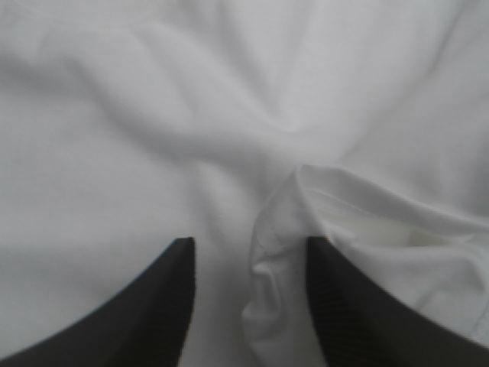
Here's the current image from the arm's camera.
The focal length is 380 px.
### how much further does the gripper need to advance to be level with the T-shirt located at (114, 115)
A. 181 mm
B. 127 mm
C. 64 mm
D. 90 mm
D

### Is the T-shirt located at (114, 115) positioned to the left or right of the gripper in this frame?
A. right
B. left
B

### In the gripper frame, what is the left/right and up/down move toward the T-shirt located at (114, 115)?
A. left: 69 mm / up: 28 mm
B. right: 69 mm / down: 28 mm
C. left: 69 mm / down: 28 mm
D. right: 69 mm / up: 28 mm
A

